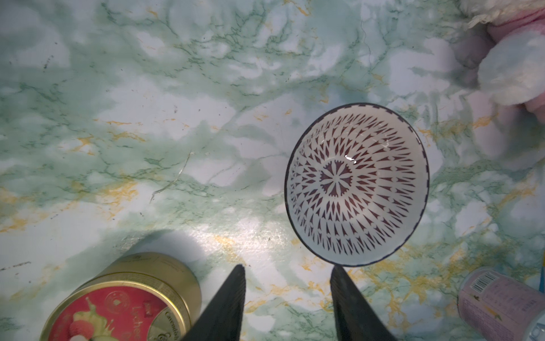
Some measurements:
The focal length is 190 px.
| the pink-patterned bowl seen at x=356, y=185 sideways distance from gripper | right 0.074 metres |
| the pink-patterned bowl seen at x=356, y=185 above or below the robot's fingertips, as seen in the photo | above |
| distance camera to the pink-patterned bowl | 0.194 metres |
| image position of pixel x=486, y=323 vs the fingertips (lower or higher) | lower |
